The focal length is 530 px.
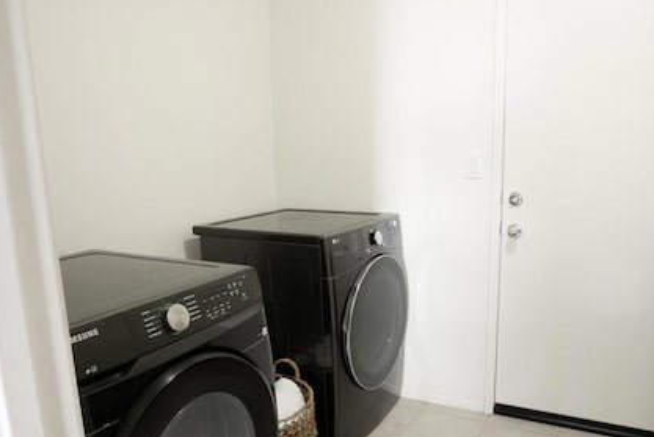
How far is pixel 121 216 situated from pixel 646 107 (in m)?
2.01

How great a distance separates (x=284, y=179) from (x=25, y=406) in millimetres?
2340

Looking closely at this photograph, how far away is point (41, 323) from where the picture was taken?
0.48 m

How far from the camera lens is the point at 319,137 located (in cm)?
265

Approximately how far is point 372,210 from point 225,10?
1.09 m

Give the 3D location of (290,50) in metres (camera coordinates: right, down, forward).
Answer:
(-0.16, -0.81, 2.67)

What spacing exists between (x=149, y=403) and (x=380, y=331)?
134cm

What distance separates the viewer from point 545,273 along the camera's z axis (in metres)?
2.21

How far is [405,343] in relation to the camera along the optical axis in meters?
2.60

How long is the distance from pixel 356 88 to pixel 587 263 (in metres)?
1.31

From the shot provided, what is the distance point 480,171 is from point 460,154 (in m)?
0.12

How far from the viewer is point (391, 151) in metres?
2.48

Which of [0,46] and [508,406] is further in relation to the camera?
[508,406]

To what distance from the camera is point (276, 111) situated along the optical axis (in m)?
2.75

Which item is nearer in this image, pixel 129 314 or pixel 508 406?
pixel 129 314

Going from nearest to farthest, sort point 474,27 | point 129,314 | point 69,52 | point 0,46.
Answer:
point 0,46, point 129,314, point 69,52, point 474,27

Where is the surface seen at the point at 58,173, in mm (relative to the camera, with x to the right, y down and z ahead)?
(-835, -137, 1810)

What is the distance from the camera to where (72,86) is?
1.85 m

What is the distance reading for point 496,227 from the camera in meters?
2.28

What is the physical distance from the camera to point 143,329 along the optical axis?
3.65 feet

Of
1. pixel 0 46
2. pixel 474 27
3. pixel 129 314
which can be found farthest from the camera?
pixel 474 27

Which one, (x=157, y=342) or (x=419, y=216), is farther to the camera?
(x=419, y=216)

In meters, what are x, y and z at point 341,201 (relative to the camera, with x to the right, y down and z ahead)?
(0.08, -0.08, 2.63)
